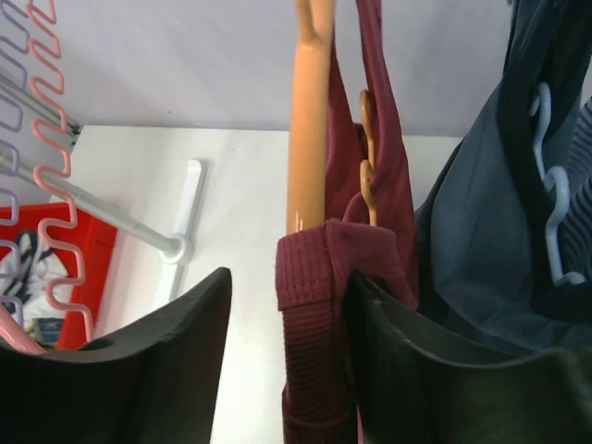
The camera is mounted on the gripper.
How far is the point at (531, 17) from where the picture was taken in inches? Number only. 5
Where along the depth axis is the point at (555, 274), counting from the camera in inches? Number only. 7
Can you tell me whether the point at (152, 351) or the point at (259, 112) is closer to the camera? point at (152, 351)
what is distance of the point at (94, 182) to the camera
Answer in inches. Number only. 32
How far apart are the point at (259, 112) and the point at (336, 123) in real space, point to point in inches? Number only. 22
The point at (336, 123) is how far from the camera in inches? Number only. 6
